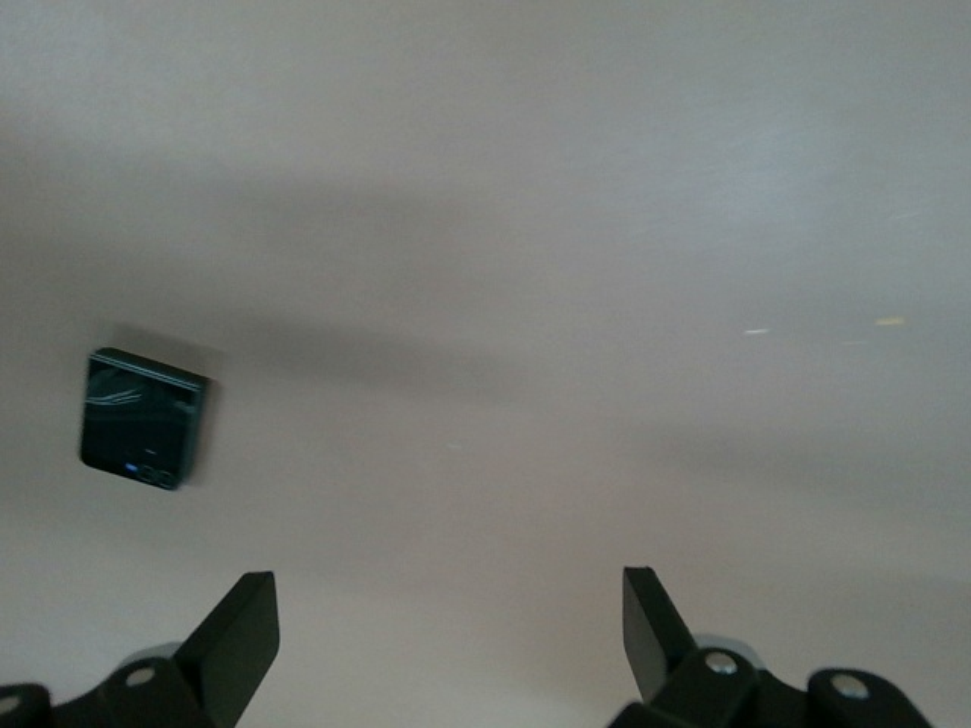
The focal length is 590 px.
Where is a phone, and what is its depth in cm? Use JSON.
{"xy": [143, 419], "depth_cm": 38.5}
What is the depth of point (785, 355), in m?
0.37
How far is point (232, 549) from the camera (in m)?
0.43
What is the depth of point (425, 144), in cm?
34.0
